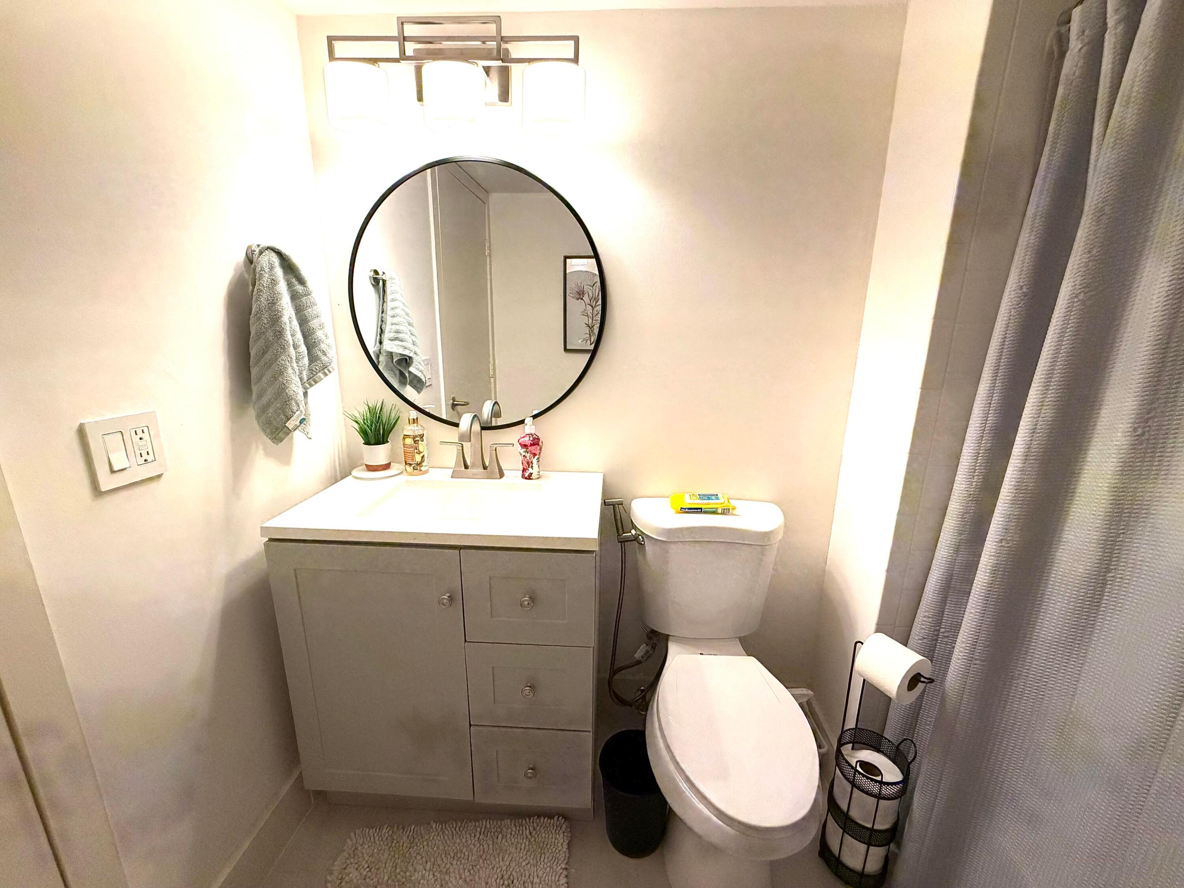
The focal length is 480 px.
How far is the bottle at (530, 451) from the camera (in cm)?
145.1
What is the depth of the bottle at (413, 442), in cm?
148.2
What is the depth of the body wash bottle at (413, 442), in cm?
148.2
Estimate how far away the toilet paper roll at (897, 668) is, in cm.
108.7
